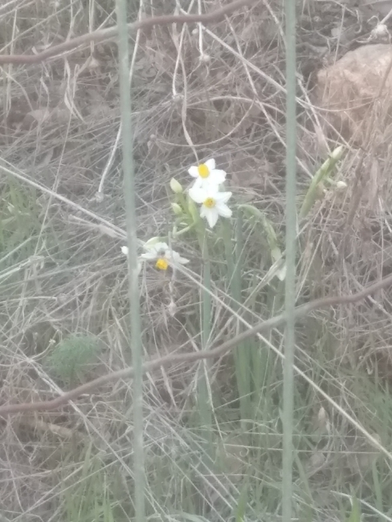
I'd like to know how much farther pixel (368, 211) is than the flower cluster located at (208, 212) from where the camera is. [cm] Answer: 16.5
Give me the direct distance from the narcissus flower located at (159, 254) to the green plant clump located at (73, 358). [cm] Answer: 19.7
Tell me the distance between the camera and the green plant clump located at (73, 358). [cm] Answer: 93.9
